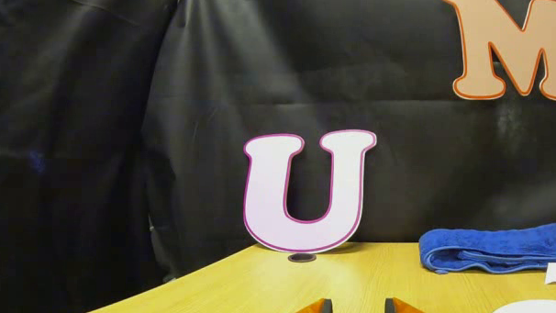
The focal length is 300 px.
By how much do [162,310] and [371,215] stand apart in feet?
1.604

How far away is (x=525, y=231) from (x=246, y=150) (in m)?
0.674

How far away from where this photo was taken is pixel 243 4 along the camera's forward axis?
778mm

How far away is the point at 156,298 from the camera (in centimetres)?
34.5

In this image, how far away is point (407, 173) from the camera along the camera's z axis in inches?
23.18

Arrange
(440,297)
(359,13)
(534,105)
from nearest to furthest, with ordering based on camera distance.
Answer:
(440,297) → (534,105) → (359,13)

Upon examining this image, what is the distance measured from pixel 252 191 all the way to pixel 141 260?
1.220 feet

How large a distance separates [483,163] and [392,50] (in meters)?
0.359

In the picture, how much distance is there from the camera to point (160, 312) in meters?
0.301

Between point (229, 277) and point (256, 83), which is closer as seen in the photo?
point (229, 277)

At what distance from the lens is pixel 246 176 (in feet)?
2.362

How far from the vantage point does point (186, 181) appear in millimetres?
727

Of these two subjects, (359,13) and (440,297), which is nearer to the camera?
(440,297)

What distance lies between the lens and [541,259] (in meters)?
0.287

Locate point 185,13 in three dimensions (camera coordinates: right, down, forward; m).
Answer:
(-0.311, -0.481, 0.772)

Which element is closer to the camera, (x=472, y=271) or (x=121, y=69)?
(x=472, y=271)

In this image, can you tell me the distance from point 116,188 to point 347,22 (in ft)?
2.342

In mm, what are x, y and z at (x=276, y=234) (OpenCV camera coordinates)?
(-8, 185, 604)

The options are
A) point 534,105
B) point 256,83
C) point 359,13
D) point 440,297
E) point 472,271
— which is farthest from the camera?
point 256,83

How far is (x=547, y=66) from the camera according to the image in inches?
16.73

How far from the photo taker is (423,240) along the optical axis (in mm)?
498

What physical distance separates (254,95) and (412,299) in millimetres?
628

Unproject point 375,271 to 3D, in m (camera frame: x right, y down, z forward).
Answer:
(0.155, 0.220, 0.438)
